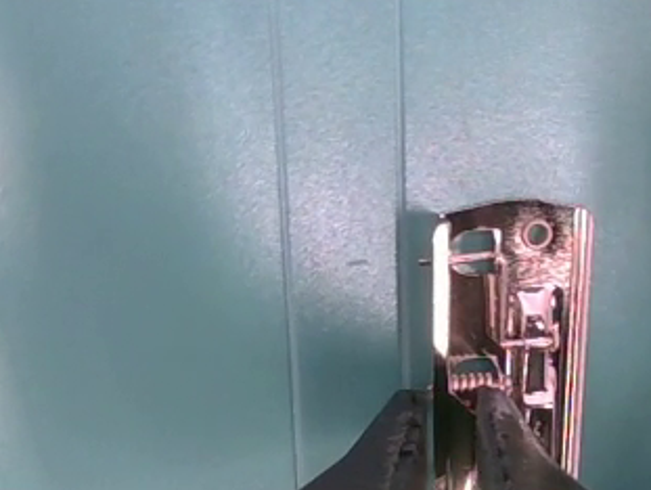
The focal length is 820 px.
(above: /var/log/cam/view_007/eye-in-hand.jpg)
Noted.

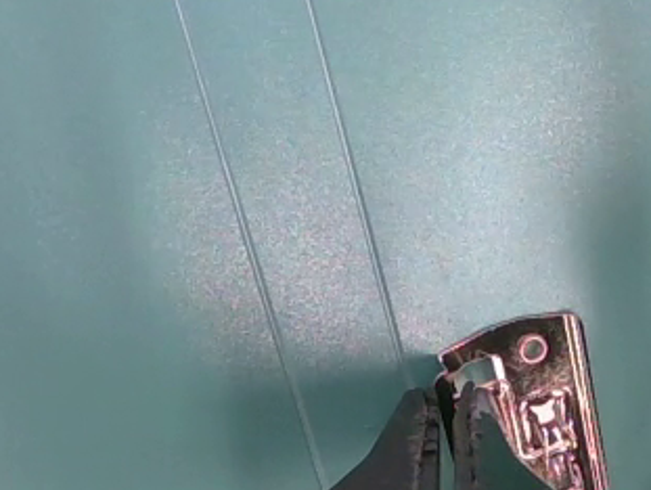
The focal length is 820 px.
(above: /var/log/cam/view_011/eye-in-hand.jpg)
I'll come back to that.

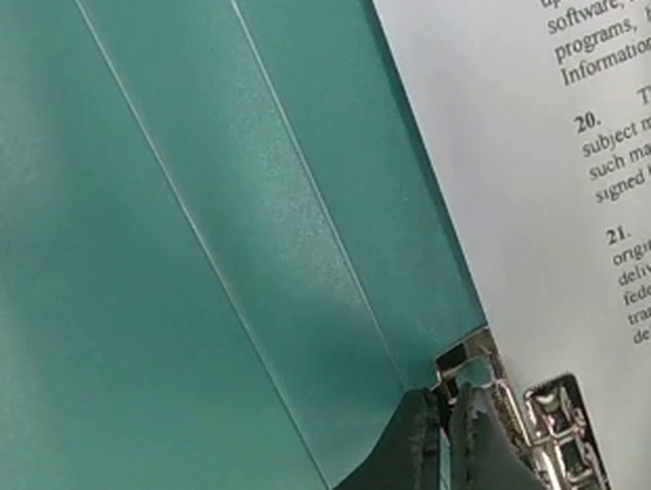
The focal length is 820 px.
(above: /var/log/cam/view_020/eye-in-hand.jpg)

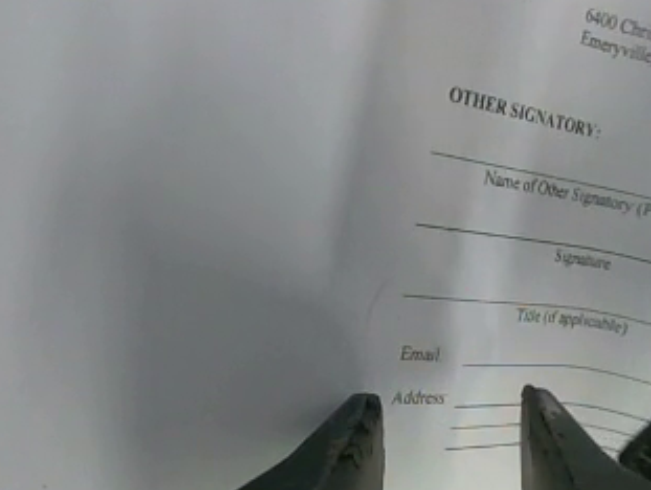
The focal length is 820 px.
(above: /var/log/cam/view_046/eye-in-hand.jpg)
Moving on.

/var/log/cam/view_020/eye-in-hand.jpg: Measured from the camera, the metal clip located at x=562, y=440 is 151 millimeters away.
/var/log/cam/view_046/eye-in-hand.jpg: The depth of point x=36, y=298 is 121 millimeters.
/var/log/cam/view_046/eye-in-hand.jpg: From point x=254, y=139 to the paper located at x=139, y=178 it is 19 millimeters.
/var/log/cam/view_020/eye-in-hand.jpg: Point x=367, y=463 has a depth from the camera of 105 millimeters.
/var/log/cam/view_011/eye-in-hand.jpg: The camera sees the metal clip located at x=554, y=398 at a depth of 152 millimeters.
